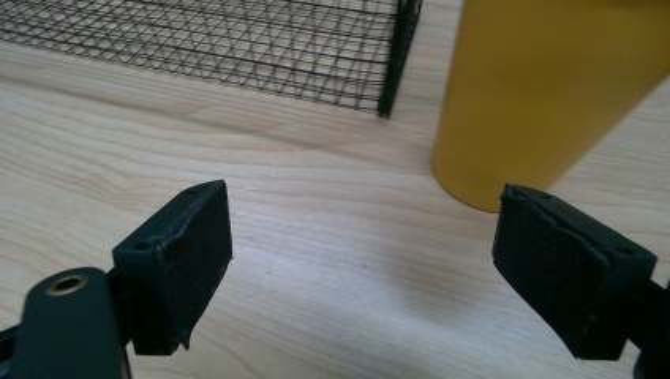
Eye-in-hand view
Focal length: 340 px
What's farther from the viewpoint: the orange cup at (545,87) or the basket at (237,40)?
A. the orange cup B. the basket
B. the basket
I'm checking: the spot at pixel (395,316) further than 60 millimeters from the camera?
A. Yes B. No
A. Yes
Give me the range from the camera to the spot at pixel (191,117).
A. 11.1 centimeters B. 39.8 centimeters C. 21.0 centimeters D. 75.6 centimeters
C. 21.0 centimeters
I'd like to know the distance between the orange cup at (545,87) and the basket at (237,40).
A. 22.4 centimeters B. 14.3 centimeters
A. 22.4 centimeters
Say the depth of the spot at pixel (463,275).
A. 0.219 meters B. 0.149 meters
B. 0.149 meters
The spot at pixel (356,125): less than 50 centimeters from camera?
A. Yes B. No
A. Yes
